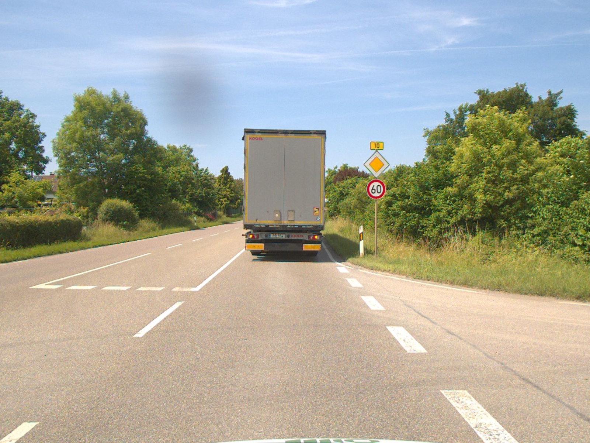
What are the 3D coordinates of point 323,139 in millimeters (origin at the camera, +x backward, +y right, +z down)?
(-18156, 857, -2379)

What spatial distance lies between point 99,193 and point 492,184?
3473 centimetres

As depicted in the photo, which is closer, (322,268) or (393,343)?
(393,343)

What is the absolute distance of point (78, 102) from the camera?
155ft

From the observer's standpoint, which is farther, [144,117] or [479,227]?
[144,117]

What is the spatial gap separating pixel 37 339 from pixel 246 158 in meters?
11.4

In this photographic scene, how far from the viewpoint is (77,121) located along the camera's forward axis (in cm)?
4693

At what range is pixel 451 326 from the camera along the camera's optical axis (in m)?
8.21

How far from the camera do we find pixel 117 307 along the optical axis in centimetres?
966

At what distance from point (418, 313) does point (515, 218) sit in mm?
13045

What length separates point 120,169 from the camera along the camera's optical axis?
46.6 meters

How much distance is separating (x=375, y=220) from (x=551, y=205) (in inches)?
614

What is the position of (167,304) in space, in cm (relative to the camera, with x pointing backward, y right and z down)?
(-1001, -213, 132)

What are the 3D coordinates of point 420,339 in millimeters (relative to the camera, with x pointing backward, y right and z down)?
(-7327, 1544, 1389)

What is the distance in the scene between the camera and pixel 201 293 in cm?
1132

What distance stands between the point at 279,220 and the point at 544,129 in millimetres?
51078

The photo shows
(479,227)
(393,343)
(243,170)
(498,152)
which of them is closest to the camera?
(393,343)

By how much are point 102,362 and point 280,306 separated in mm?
4147

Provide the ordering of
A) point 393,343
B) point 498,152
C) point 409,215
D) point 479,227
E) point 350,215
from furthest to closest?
point 350,215, point 409,215, point 479,227, point 498,152, point 393,343

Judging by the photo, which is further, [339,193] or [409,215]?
[339,193]

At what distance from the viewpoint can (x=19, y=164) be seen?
220ft

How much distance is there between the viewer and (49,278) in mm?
13457

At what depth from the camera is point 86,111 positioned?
46.4 meters
